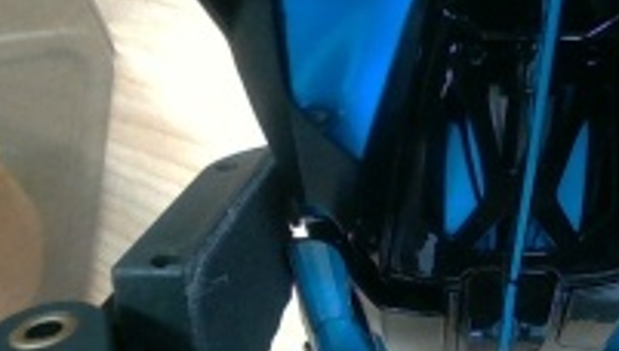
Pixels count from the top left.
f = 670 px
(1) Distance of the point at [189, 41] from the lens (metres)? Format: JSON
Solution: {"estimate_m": 0.325}
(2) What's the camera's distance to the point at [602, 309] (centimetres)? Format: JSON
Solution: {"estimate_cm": 8.2}
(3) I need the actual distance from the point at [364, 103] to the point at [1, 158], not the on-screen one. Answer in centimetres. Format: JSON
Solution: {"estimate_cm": 18.0}
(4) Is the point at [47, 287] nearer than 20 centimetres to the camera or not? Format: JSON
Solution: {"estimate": false}
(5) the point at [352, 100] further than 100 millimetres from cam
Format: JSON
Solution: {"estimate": false}
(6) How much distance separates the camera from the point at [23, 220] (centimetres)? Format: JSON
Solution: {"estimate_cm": 23.6}
